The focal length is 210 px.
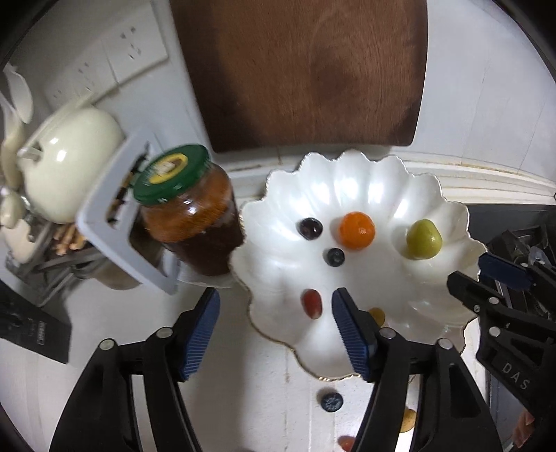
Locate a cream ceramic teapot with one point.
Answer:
(66,156)

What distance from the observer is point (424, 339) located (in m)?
0.15

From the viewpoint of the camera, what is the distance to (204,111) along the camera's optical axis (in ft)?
0.68

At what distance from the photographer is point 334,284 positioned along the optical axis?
0.23m

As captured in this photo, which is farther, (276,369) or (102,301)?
(102,301)

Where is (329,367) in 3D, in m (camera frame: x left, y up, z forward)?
(-0.041, -0.101, 0.137)

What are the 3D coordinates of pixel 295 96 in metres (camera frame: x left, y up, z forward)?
(-0.022, 0.151, 0.195)

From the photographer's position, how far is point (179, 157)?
0.18m

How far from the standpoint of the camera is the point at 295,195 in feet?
0.88

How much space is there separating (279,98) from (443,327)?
293 mm

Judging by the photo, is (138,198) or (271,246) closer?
(138,198)

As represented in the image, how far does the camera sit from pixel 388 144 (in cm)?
23.0

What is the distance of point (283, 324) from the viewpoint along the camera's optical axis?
177mm

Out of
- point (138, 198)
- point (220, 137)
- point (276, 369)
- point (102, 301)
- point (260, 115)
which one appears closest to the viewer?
point (138, 198)

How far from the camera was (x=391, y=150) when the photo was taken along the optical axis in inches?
10.74

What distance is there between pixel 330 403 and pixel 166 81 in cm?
40.1

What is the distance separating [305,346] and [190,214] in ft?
0.49

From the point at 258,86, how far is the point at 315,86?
0.199 feet
